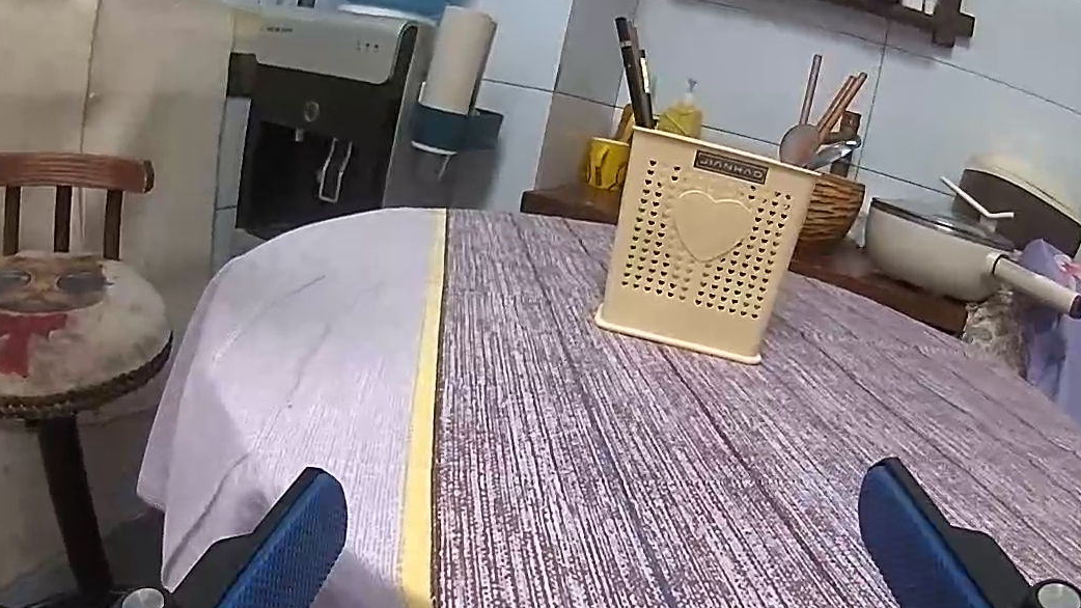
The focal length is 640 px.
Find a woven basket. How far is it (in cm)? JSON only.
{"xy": [835, 201], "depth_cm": 104.2}
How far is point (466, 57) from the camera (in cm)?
93.0
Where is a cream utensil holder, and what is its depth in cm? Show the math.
Position in the image: (708, 220)
Opposite edges: (617, 226), (788, 266)
Apparent span = sqrt((788 - 617)^2 + (266 - 226)^2) = 176 px
Real span: about 13.0 cm
Depth = focal length * real span / apparent span = 640 * 13.0 / 176 = 47.3 cm
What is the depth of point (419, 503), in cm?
23.4
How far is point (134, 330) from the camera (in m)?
0.496
